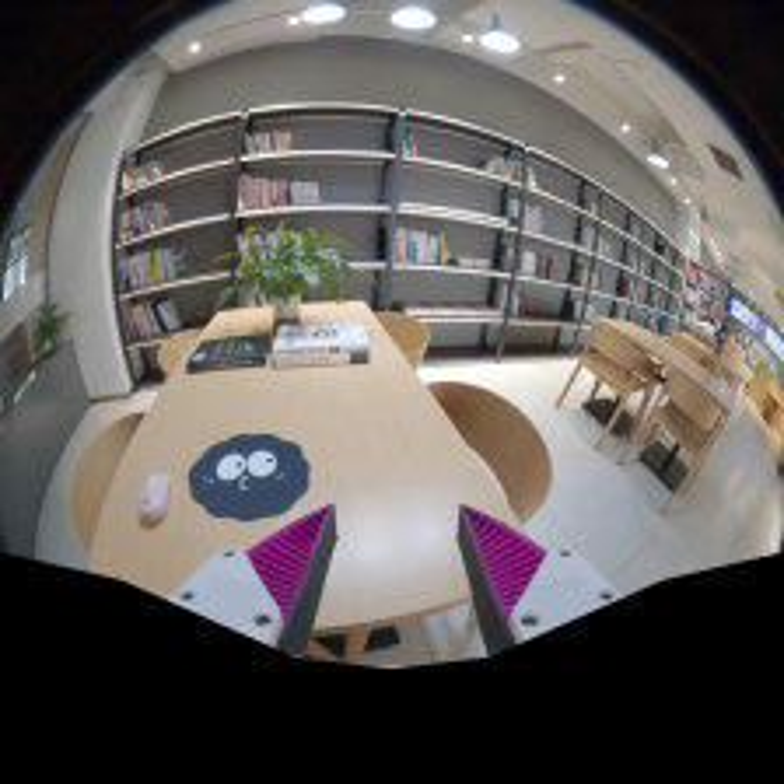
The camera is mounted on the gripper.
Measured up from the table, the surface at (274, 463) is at 0.0 cm.
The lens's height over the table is 37.8 cm.
